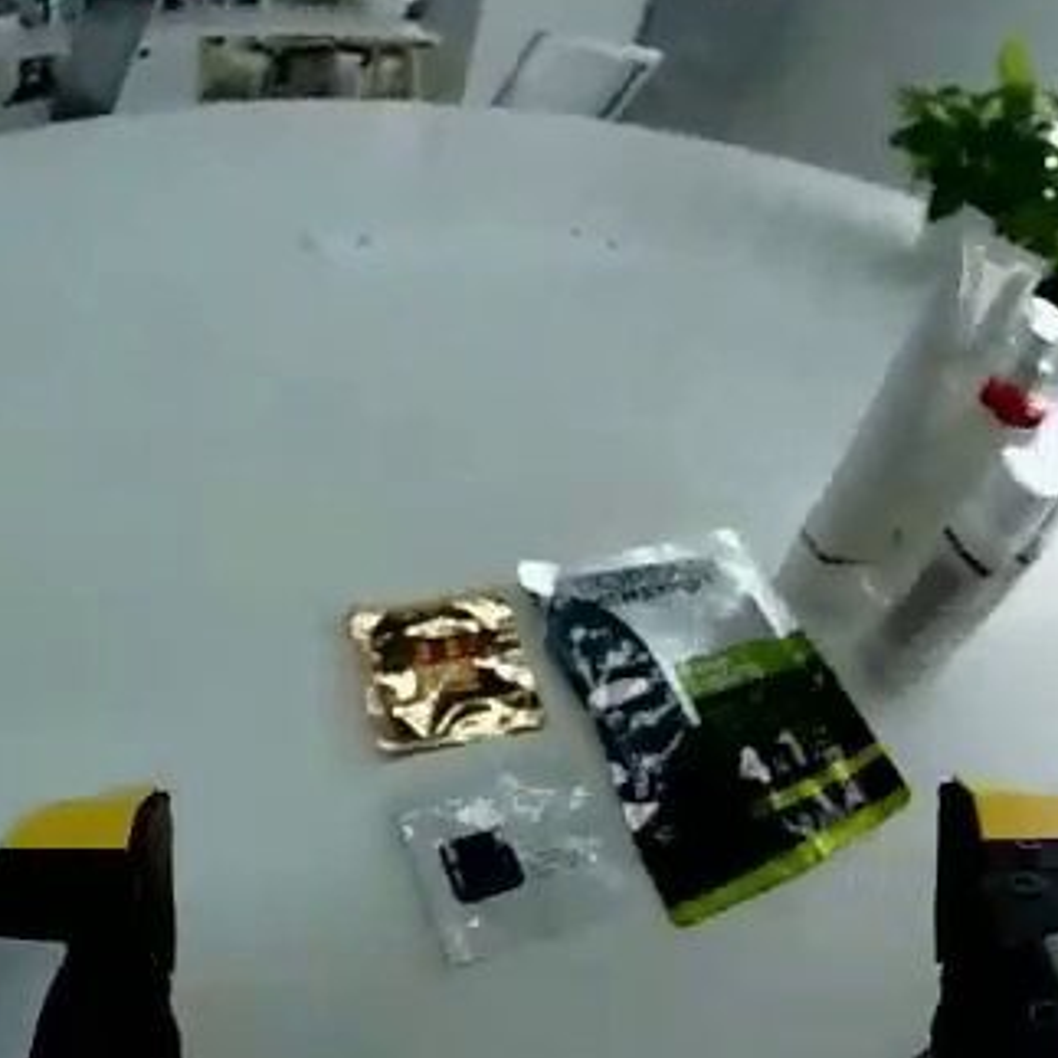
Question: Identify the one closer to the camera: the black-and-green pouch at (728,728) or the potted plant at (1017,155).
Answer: The black-and-green pouch is the nearer one.

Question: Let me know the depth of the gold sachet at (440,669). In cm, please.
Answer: It's roughly 24.9 centimeters from the lens.

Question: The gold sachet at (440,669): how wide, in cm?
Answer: I'd estimate 6.2 centimeters.

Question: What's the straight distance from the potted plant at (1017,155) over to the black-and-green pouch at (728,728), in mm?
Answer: 906 millimeters or so.

